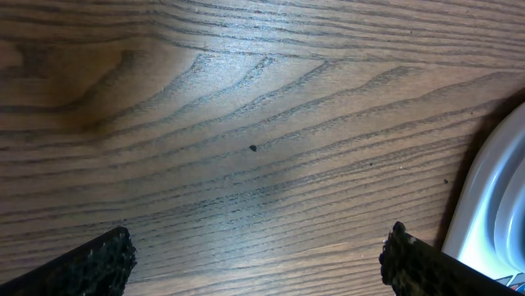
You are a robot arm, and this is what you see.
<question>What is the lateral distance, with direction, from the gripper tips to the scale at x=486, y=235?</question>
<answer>Best guess: 0.165m right.</answer>
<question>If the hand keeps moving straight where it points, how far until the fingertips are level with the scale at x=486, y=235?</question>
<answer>Roughly 0.076m ahead of the tips.</answer>
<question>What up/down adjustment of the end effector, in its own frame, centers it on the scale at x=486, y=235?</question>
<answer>It's 0.071m down in the gripper's frame.</answer>
